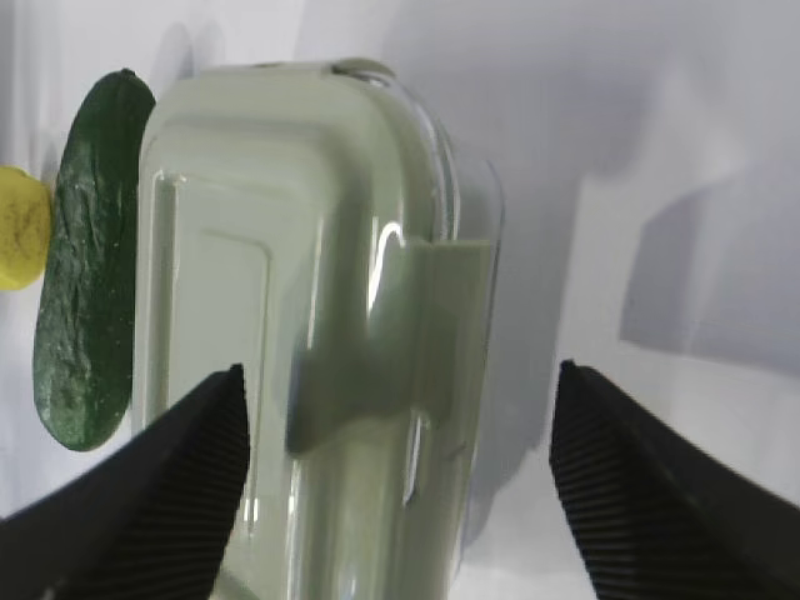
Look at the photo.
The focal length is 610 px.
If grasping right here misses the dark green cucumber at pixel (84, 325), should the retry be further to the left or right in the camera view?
Left.

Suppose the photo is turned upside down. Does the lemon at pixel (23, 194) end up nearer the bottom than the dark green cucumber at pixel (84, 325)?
Yes.

